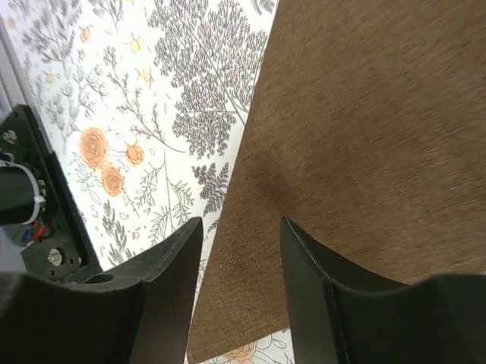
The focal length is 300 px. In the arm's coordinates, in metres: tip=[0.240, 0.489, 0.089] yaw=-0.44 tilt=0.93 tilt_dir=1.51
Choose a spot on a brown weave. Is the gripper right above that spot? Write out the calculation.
Brown weave: pixel (363, 147)
Spot straight below the gripper: (282, 210)
Error right in the image ~ 0.052 m
Error up in the image ~ 0.041 m
Image right, in the arm's axes = (cos(yaw), sin(yaw)) = (cos(-0.44), sin(-0.44)) = (0.905, -0.426)
Image up, in the arm's axes = (-sin(yaw), cos(yaw)) = (0.426, 0.905)
Move = error right * image right + error up * image up = 0.052 * (0.905, -0.426) + 0.041 * (0.426, 0.905) = (0.065, 0.015) m
New position = tip + move = (0.240, 0.489) + (0.065, 0.015) = (0.305, 0.504) m
Length of the move = sqrt(0.065**2 + 0.015**2) = 0.067 m
Lined up (within 0.02 m)? 0.067 >= 0.02, so no
